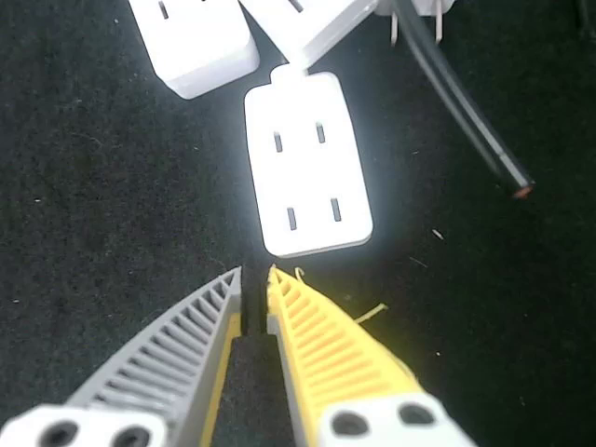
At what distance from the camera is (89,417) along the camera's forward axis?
72mm

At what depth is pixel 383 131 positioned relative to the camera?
14.3 centimetres

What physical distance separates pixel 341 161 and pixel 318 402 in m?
0.075

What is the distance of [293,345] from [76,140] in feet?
0.378

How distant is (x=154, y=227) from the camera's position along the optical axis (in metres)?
0.152

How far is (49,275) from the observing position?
15.6cm

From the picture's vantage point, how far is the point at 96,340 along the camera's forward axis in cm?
15.2

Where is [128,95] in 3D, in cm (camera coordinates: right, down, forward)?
(-5.8, -4.4, 15.7)

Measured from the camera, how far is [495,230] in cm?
13.6

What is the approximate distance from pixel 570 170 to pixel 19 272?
0.193 m

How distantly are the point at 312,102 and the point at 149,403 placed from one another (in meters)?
0.099

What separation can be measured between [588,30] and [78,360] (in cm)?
20.3

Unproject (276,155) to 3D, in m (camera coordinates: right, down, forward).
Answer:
(-0.004, -0.020, 0.138)

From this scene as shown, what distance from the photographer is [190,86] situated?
0.490ft

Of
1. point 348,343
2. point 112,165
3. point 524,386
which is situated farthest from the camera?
point 112,165

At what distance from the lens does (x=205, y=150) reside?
15.1cm

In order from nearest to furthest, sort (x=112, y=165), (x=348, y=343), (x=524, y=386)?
(x=348, y=343) < (x=524, y=386) < (x=112, y=165)

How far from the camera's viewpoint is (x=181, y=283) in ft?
0.488

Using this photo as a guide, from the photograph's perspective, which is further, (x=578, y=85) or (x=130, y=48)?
(x=130, y=48)

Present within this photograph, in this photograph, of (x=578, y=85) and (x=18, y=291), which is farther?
(x=18, y=291)

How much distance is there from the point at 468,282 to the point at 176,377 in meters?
0.095

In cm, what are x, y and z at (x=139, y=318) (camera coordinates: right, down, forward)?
(-5.2, 3.6, 15.0)

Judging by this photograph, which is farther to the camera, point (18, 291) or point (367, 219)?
point (18, 291)
